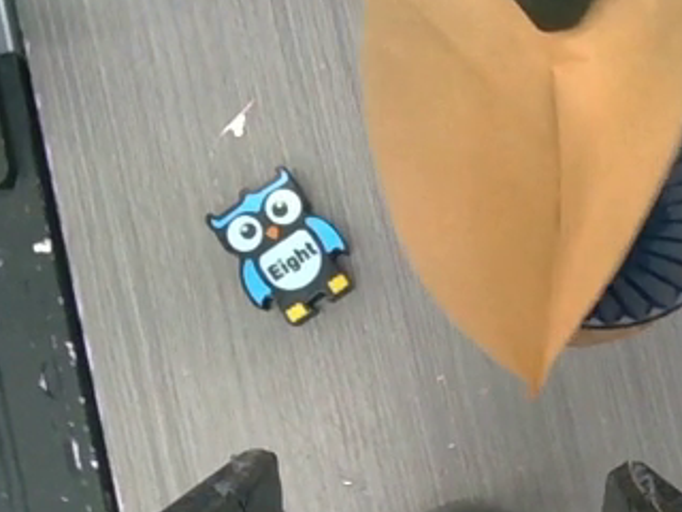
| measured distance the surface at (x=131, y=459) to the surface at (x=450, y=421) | 16.5 centimeters |
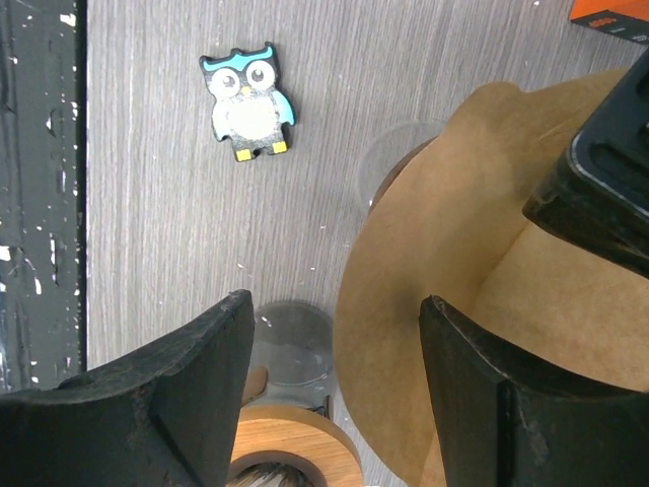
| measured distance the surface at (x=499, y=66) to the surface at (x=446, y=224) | 21.8 centimeters |
